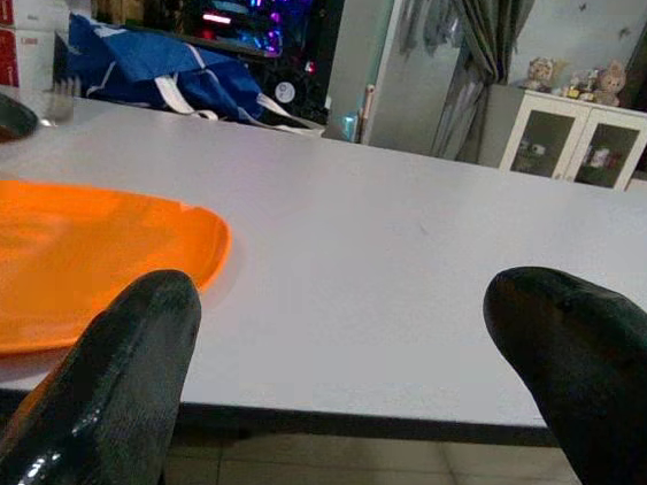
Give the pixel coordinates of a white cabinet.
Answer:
[567, 140]

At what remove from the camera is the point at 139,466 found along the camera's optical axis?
69mm

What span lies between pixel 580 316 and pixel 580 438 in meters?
0.020

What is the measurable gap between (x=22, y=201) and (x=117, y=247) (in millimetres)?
98

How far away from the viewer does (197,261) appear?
0.320 metres

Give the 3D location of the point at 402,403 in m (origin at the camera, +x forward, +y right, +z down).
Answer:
(0.235, 0.040, 0.082)

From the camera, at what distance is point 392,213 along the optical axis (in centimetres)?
52.3

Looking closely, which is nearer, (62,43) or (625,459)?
(625,459)

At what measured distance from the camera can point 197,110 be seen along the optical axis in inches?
37.30

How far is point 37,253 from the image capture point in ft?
0.956

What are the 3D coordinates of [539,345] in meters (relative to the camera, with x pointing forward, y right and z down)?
(0.085, 0.039, 0.019)

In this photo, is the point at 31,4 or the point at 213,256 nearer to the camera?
the point at 213,256

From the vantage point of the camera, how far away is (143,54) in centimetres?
87.3

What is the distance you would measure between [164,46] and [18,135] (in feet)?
2.271

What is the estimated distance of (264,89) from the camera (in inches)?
44.09

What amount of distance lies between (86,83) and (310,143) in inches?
18.40

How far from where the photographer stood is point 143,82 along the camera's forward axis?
2.870 feet

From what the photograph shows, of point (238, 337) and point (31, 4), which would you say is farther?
point (31, 4)
